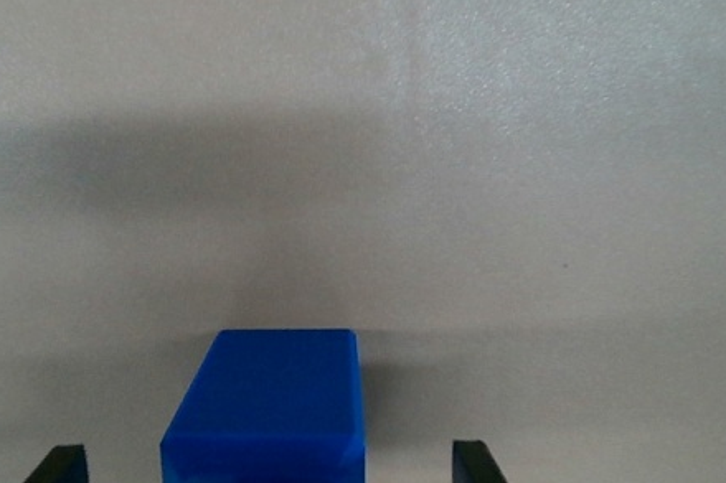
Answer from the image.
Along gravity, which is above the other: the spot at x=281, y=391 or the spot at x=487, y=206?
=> the spot at x=281, y=391
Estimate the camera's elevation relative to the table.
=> 19.5cm
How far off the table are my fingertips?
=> 5.4cm
